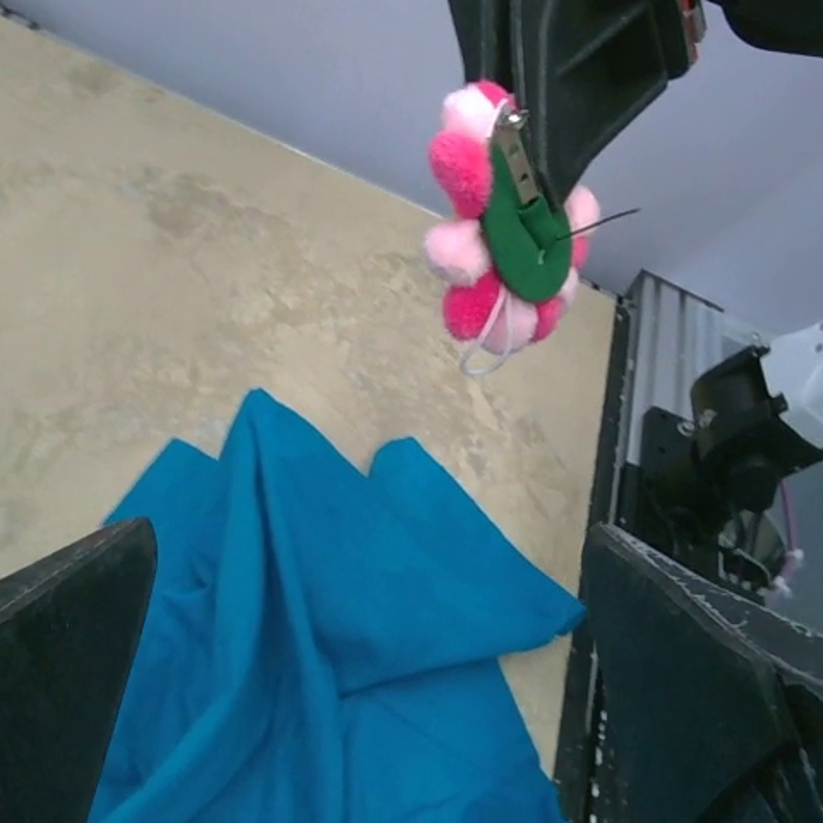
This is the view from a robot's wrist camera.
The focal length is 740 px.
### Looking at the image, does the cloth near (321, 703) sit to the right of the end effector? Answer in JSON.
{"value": false}

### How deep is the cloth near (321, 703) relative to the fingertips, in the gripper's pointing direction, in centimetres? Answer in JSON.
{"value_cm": 6.2}

